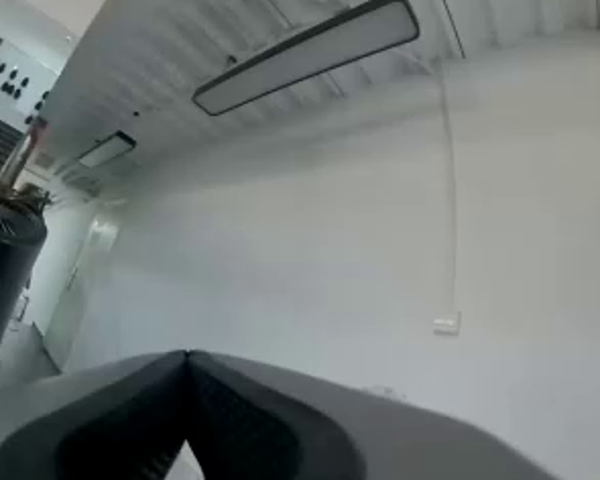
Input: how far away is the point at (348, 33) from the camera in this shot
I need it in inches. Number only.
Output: 42.5
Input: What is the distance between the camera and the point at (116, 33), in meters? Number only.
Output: 1.265
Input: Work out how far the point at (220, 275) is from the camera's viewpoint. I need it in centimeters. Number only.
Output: 187.8
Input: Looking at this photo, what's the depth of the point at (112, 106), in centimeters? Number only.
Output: 228.4
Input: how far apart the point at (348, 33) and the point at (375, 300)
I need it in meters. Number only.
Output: 1.062
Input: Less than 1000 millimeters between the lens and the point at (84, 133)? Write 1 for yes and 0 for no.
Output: 0
